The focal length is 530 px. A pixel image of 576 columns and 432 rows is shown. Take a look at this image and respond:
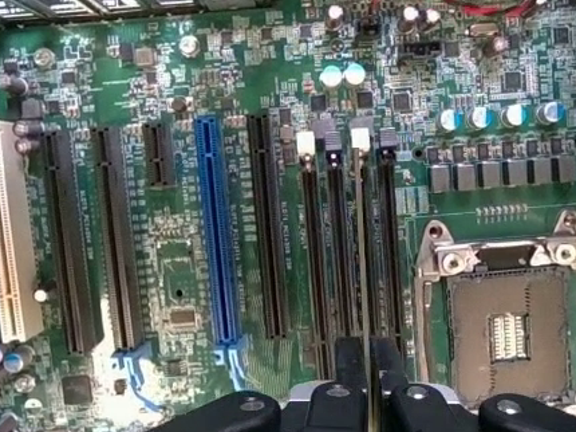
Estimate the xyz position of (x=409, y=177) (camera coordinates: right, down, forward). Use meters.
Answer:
(0.050, -0.016, 0.213)

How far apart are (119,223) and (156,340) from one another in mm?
52

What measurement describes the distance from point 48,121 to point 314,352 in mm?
144

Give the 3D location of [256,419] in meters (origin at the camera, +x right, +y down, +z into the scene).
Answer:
(-0.006, 0.038, 0.100)

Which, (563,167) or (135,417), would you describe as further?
(135,417)

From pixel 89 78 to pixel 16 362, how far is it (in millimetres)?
119

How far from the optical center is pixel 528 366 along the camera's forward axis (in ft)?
0.709

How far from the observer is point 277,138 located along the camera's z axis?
216 mm

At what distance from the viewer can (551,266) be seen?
212 millimetres

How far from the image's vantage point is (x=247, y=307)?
22.3cm

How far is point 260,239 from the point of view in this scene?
8.25 inches

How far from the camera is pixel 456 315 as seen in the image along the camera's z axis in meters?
0.215

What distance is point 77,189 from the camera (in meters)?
0.221

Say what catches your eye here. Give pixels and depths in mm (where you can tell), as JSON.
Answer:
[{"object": "ram", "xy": [363, 242]}, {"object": "empty processor socket", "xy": [508, 330], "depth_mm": 216}]

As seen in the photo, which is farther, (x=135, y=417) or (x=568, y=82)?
(x=135, y=417)

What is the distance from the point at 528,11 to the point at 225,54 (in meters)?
0.122

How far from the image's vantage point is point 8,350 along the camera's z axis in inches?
8.82
